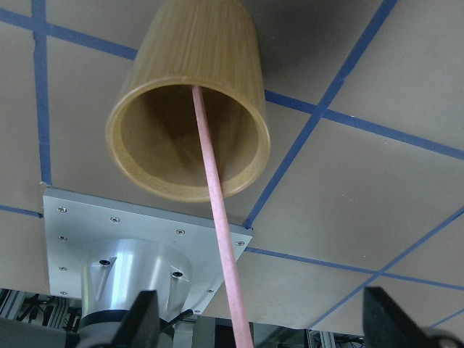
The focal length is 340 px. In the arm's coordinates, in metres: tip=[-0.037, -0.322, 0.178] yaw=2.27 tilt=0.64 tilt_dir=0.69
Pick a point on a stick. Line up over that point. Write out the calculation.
Stick: at (218, 218)
Spot straight below the gripper: (247, 101)
Gap right in the picture ~ -0.020 m
Gap up in the picture ~ 0.022 m (measured parallel to the ground, though from here the point appears below the landing spot)
Picture right, in the arm's axes = (cos(yaw), sin(yaw)) = (cos(2.27), sin(2.27)) = (-0.644, 0.765)
Picture up, in the arm's axes = (-sin(yaw), cos(yaw)) = (-0.765, -0.644)
Move = gap right * picture right + gap up * picture up = -0.020 * (-0.644, 0.765) + 0.022 * (-0.765, -0.644) = (-0.004, -0.029) m
Goal = tip + move = (-0.037, -0.322) + (-0.004, -0.029) = (-0.041, -0.351) m
Distance to move = sqrt((-0.004)**2 + (-0.029)**2) = 0.029 m
Lined up to begin with (within 0.02 m)? 0.029 >= 0.02, so no
